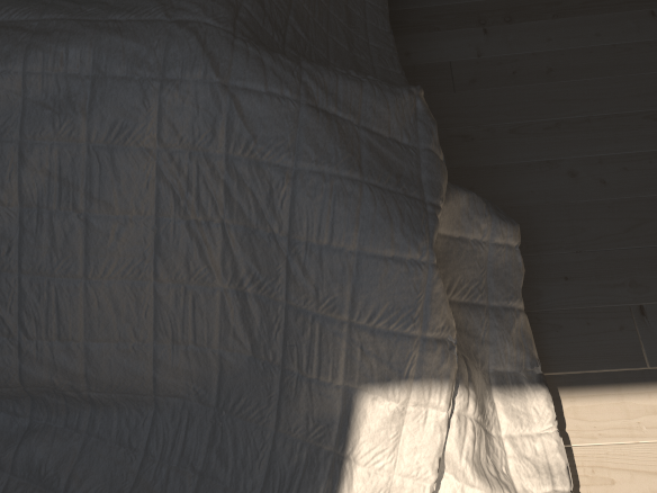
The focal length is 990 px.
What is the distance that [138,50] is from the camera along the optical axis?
1.10m

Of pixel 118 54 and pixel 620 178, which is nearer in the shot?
pixel 118 54

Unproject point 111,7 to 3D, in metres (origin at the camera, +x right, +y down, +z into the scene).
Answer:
(-0.26, -0.29, 1.16)

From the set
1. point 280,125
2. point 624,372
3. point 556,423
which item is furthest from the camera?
point 624,372

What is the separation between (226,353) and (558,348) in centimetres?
45

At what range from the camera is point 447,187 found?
1.25m

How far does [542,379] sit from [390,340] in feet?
0.79

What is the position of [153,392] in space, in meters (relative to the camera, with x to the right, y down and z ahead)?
(-0.22, 0.18, 1.23)

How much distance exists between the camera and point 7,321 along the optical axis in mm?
1176

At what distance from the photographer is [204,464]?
4.02 feet

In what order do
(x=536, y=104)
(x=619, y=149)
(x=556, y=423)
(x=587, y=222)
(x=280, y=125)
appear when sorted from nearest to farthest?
1. (x=280, y=125)
2. (x=556, y=423)
3. (x=587, y=222)
4. (x=619, y=149)
5. (x=536, y=104)

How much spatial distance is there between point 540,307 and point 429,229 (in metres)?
0.36

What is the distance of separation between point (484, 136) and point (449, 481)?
742 millimetres

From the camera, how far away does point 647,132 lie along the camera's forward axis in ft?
5.47

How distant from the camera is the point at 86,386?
4.00 feet

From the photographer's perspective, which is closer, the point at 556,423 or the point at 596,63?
the point at 556,423

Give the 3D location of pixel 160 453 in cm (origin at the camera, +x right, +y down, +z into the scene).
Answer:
(-21, 25, 124)

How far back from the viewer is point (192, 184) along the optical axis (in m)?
1.12

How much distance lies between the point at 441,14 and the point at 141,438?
3.83 ft

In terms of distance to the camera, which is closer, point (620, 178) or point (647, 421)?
point (647, 421)

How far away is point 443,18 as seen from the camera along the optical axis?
2029 millimetres

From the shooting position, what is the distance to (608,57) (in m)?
1.84

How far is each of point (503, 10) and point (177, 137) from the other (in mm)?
1115
